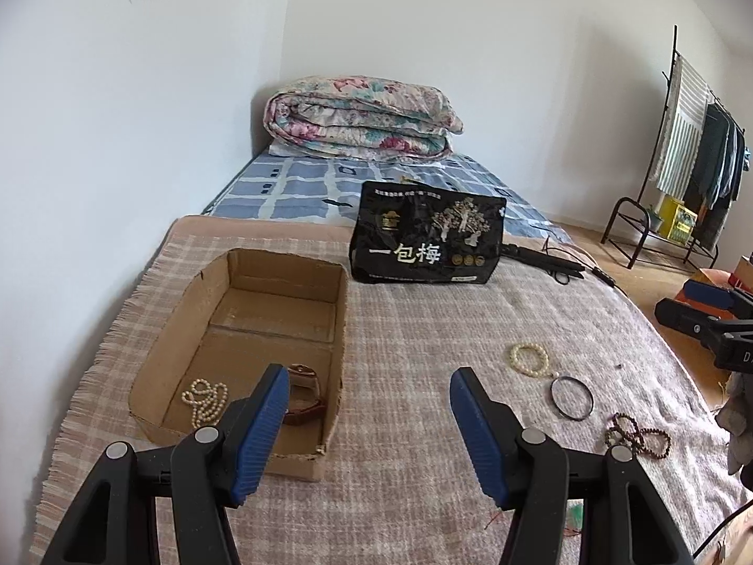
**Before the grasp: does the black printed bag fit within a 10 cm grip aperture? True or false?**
False

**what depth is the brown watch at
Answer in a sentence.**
That's 30 cm.

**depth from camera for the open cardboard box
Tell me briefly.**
Roughly 32 cm.

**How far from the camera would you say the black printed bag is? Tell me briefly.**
Around 47 cm.

